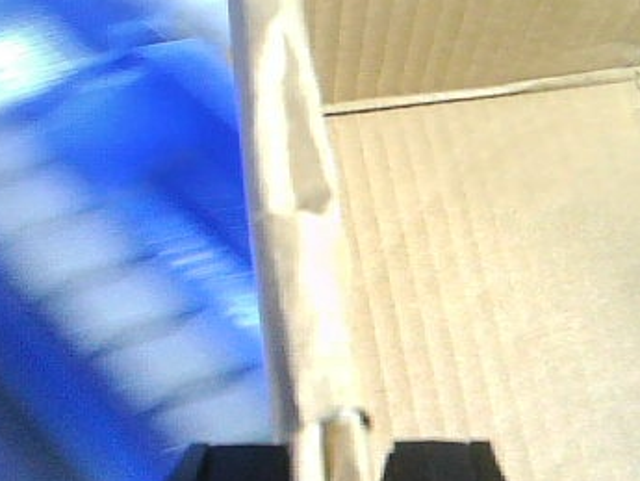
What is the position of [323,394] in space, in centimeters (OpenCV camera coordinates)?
(0.0, 1.6, 9.8)

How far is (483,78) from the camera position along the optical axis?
13.22 inches

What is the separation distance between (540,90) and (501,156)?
0.113 ft

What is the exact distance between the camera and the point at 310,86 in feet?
0.371

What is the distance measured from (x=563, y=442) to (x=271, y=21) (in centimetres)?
21.5

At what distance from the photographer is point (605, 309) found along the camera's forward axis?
1.018 feet

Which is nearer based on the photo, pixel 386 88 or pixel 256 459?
pixel 256 459

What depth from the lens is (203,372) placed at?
330 millimetres

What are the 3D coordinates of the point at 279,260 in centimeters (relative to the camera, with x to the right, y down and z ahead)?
(-0.5, 0.2, 10.5)

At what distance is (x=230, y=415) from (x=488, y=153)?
0.131 metres

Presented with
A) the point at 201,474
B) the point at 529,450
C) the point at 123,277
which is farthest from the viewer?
the point at 123,277

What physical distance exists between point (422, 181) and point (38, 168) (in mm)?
171

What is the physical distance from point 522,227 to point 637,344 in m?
0.054

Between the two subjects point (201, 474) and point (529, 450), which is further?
point (529, 450)

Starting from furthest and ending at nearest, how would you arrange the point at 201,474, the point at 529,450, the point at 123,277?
the point at 123,277 > the point at 529,450 > the point at 201,474

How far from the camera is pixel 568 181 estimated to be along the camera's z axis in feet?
1.085

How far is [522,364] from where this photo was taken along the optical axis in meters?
0.301

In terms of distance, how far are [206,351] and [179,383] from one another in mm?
15

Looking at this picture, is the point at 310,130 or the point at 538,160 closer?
the point at 310,130

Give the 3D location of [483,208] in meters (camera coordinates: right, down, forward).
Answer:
(0.058, -0.011, 0.324)

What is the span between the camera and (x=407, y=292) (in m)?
0.311

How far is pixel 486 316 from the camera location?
30.8cm

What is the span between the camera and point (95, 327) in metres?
0.351
